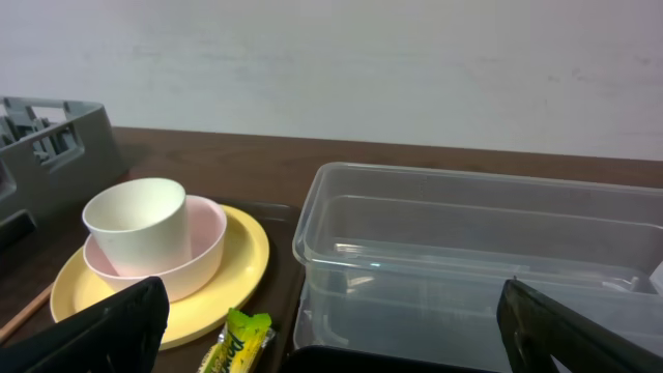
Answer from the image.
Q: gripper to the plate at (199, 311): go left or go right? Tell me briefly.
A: Left, as far as I can tell.
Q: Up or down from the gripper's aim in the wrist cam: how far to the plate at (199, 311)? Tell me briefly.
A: Looks like 0.144 metres down.
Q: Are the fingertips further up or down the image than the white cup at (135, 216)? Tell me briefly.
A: The fingertips are further down in the image.
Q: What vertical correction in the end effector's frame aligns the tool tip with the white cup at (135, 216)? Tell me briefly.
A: It's 0.074 metres down.
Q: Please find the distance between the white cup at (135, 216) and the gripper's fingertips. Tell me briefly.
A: Estimated at 0.258 metres.
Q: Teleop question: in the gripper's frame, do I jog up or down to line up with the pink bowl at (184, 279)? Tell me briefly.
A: The gripper should go down.
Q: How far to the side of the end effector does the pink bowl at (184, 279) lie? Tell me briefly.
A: 0.121 metres to the left, more or less.
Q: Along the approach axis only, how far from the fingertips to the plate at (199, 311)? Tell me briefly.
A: I'd say 0.142 metres.
